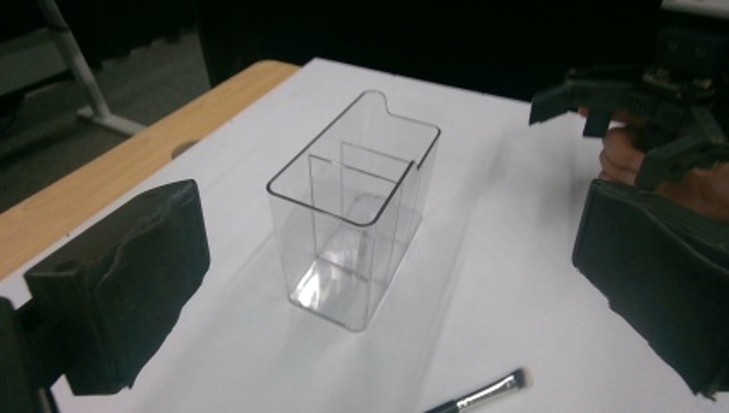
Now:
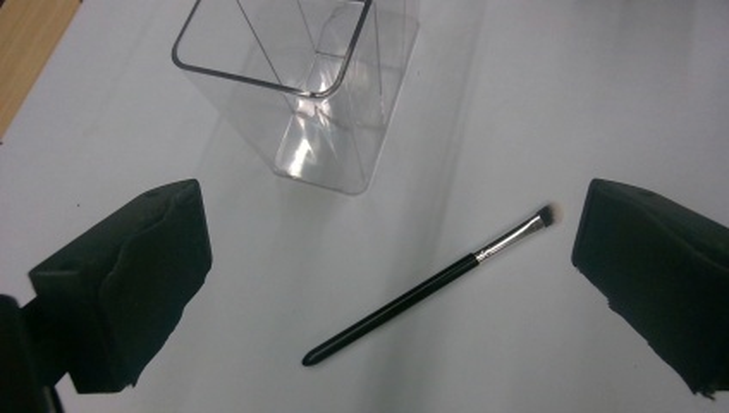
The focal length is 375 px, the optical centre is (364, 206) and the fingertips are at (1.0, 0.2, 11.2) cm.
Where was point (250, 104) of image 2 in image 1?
[294, 231]
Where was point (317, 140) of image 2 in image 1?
[331, 282]
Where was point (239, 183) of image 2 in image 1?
[254, 307]
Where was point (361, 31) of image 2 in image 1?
[392, 199]
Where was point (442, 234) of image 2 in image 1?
[427, 380]
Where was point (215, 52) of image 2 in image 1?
[286, 191]
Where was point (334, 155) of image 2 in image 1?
[343, 296]
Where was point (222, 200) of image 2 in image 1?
[237, 317]
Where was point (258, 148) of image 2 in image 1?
[286, 274]
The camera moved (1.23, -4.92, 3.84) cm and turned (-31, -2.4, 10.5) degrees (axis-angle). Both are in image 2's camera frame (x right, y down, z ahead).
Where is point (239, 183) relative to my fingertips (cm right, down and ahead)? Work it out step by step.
Same point in image 1: (254, 307)
Lens distortion: small
With the camera's turn undone = (254, 307) rotated by (31, 2.4, -10.5) degrees = (273, 117)
Shift in y = 117 - 183 = -66 px
Pixels from centre = 117 - 206 = -89 px
Depth = (focal length × move down - pixels from centre × move ahead) / shift = (375 × (-4.92) - (-89) × 3.84) / (-66) = (-1845 - (-341.76)) / (-66) = -1503.24 / (-66) = 22.8 cm
Right of the camera = (x - centre x) × depth / focal length = (239 - 364) × 22.8 / 375 = -7.6 cm
Down from the camera = (y - centre y) × depth / focal length = (183 - 206) × 22.8 / 375 = -1.4 cm
From the fingertips = (right, down, depth) - fingertips = (-7.6, -1.4, 22.8) - (1.0, 0.2, 11.2) = (-8.6, -1.6, 11.6) cm
Would closing now pinch that exact spot? no
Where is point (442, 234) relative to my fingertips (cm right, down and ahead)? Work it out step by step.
Same point in image 1: (427, 380)
Lens distortion: small
With the camera's turn undone = (427, 380) rotated by (31, 2.4, -10.5) degrees = (448, 153)
Shift in y = 153 - 234 = -81 px
Pixels from centre = 153 - 206 = -53 px
Depth = (focal length × move down - pixels from centre × move ahead) / shift = (375 × (-4.92) - (-53) × 3.84) / (-81) = (-1845 - (-203.52)) / (-81) = -1641.48 / (-81) = 20.3 cm
Right of the camera = (x - centre x) × depth / focal length = (442 - 364) × 20.3 / 375 = 4.2 cm
Down from the camera = (y - centre y) × depth / focal length = (234 - 206) × 20.3 / 375 = 1.5 cm
From the fingertips = (right, down, depth) - fingertips = (4.2, 1.5, 20.3) - (1.0, 0.2, 11.2) = (3.2, 1.3, 9.1) cm
Would closing now pinch that exact spot? no
